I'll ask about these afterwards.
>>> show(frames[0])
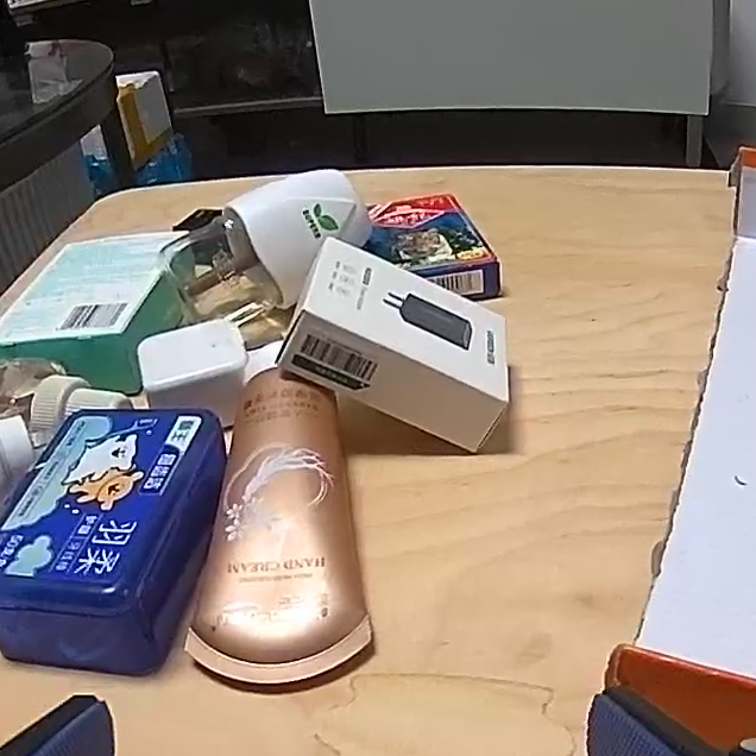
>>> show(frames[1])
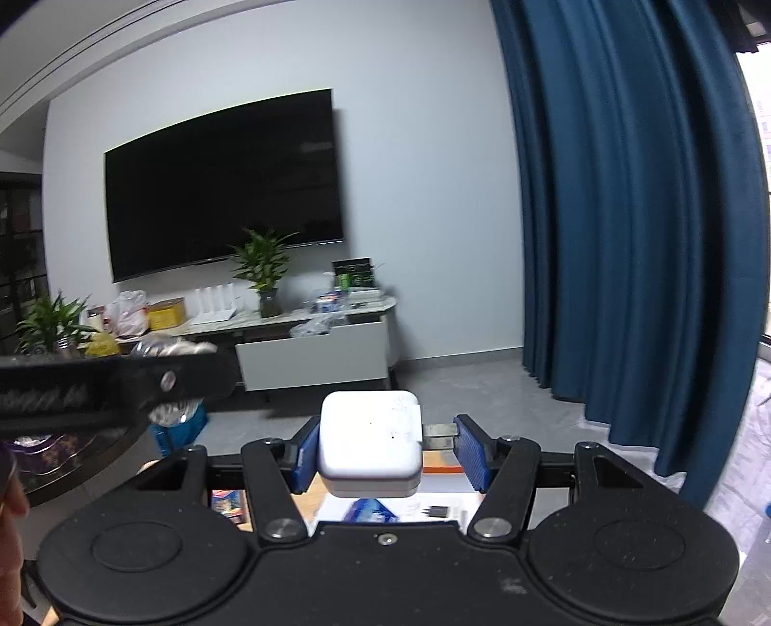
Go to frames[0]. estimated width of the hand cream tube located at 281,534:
1.7 inches.
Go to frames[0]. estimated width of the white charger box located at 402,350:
3.0 inches.
